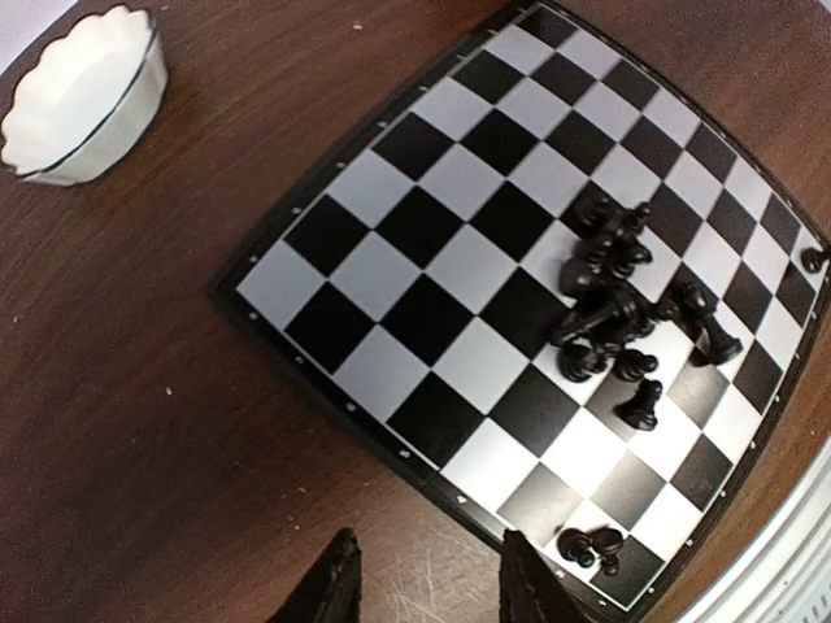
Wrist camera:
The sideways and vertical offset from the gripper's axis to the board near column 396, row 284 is two centimetres to the left and two centimetres up.
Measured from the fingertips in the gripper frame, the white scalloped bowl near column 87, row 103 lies twenty-five centimetres to the left, fourteen centimetres up and twenty-one centimetres forward.
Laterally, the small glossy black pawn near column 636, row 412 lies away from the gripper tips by nine centimetres to the right.
